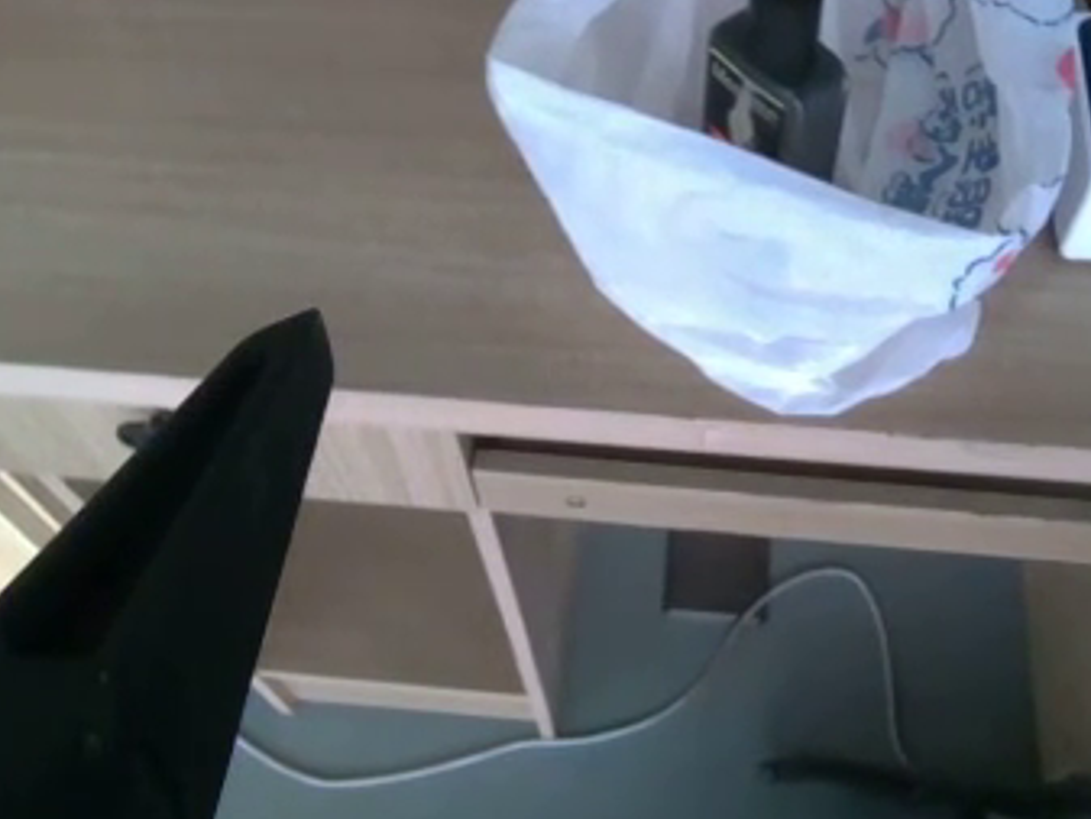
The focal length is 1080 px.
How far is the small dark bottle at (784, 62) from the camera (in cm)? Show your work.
Real size ≈ 5.8 cm
Opposite edges: (711, 50), (842, 73)
Apparent size = sqrt((842 - 711)^2 + (73 - 50)^2) = 133 px
Distance = focal length * real size / apparent size = 1080 * 5.8 / 133 = 47.1 cm
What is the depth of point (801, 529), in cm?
59.5
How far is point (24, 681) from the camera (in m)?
0.079
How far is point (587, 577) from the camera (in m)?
1.193
